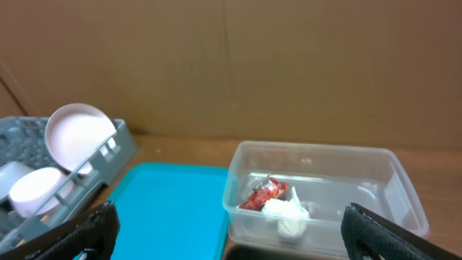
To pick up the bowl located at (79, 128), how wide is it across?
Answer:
The width of the bowl located at (79, 128) is 6.6 inches.
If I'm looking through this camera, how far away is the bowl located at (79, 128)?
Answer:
The z-distance from the camera to the bowl located at (79, 128) is 23.9 inches.
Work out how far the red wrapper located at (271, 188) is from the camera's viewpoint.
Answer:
Relative to the camera, the red wrapper located at (271, 188) sits at a depth of 20.4 inches.
